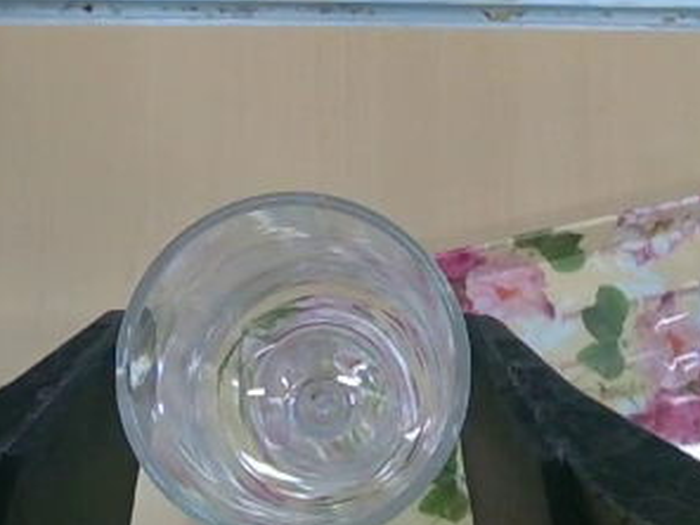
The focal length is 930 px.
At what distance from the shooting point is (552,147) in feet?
1.27

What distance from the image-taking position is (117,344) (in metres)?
0.13

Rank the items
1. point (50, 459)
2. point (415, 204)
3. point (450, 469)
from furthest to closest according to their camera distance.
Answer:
point (415, 204) → point (450, 469) → point (50, 459)

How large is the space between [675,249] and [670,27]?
0.10 metres

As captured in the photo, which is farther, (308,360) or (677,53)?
(677,53)

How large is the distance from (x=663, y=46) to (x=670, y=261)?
96 mm

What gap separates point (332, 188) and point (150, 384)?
0.849ft

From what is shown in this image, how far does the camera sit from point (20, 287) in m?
0.37

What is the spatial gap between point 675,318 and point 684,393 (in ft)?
0.10

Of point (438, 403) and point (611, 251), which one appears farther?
point (611, 251)

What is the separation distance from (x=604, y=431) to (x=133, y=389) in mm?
66

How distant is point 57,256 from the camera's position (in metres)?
0.37

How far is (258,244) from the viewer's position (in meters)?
0.13

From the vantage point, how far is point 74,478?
0.349 ft

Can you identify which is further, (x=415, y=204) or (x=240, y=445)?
(x=415, y=204)

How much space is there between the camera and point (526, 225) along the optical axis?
0.38 meters

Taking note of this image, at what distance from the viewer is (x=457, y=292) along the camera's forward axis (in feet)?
1.22

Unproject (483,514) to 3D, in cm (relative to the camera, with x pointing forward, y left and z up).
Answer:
(12.7, -1.8, -3.4)

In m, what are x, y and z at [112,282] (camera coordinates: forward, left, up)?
(0.371, 0.095, -0.008)

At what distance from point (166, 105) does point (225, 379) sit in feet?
0.90

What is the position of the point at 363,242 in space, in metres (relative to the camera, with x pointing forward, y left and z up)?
(0.128, -0.002, 0.003)

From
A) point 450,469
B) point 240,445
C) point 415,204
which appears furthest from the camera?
point 415,204

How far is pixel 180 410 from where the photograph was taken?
12.7 centimetres
